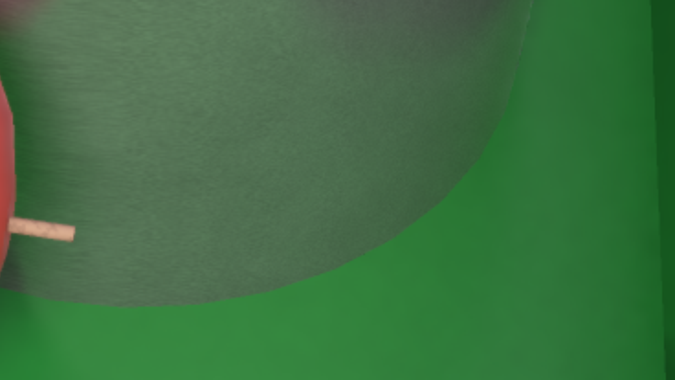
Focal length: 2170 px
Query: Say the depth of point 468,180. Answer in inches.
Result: 18
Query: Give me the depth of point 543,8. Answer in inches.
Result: 19
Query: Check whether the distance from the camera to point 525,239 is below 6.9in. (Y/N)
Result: N
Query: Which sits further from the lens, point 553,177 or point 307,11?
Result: point 553,177
